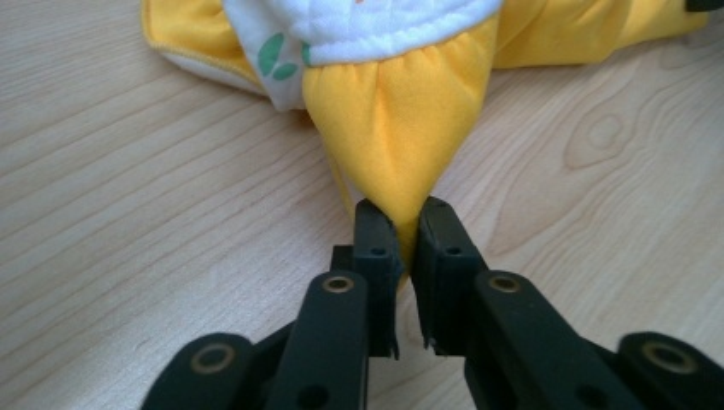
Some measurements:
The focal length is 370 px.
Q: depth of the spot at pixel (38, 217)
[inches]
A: Approx. 4.5 in
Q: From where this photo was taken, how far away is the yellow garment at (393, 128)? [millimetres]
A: Approx. 92 mm
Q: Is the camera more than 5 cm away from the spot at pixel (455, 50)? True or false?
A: True
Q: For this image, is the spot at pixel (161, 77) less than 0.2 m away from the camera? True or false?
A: True
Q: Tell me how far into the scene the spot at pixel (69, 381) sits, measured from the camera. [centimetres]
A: Approx. 9.8 cm
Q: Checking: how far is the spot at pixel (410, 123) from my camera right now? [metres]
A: Approx. 0.091 m
